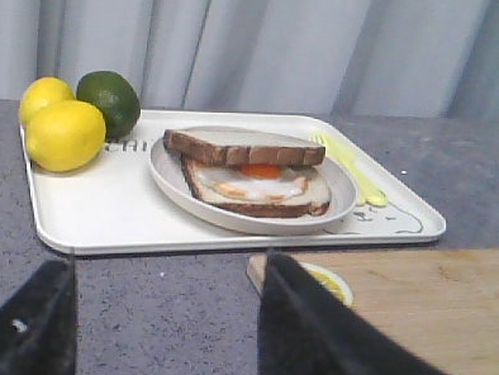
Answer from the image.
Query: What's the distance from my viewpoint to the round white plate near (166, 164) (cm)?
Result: ~61.9 cm.
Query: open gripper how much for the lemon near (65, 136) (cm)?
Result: ~7.3 cm.
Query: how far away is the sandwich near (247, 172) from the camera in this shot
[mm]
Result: ~573 mm.
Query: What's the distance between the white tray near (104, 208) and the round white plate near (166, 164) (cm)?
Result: ~10.4 cm.
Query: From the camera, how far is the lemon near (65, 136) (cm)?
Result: ~55.7 cm.
